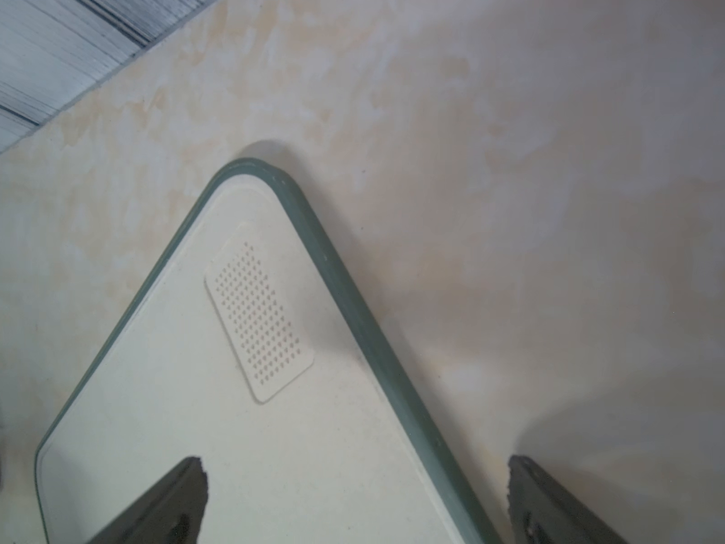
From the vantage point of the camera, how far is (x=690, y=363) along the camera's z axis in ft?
0.26

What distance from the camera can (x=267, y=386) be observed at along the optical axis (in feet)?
0.48

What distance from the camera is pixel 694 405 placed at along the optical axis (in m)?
0.08

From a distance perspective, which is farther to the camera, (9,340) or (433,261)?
(9,340)

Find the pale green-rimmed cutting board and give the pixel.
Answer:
(259, 470)

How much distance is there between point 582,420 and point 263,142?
0.540ft

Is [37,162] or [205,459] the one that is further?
[37,162]

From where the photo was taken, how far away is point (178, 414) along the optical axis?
0.594ft

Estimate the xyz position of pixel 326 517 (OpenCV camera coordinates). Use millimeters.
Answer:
(-16, 100, 132)

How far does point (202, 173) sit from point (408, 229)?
0.13 m

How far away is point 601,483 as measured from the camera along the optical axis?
0.09 m

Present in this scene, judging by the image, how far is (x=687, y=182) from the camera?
0.264ft

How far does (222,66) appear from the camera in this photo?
0.17 m

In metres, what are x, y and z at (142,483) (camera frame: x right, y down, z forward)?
(-0.149, 0.133, 0.202)

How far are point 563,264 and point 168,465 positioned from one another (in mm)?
236

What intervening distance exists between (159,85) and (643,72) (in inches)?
9.66

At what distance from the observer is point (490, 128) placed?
10.3cm

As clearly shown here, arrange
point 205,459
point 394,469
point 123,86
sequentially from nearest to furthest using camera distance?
point 394,469 → point 205,459 → point 123,86
